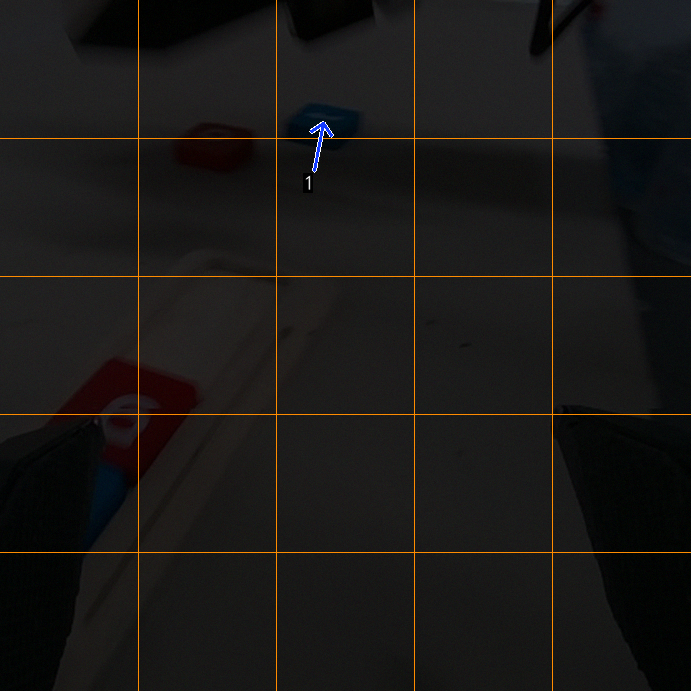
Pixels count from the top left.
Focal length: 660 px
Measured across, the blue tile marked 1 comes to 3.6 centimeters.
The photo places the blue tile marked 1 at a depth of 31.9 centimeters.
